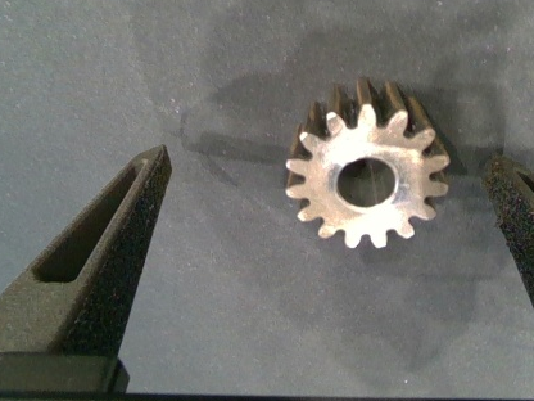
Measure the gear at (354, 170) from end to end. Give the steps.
True size ≈ 3.9 cm
Opposite edges: (299, 198), (434, 131)
Size in the image = √((434 - 299)² + (198 - 131)²) = 151 px
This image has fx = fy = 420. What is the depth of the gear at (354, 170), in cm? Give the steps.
Distance from the camera = focal length · true size / size in the image = 420 · 3.9 / 151 = 10.8 cm
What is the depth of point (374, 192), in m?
0.12
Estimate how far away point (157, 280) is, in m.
0.17
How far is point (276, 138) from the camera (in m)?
0.13
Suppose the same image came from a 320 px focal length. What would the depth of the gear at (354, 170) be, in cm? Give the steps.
Distance from the camera = focal length · true size / size in the image = 320 · 3.9 / 151 = 8.3 cm
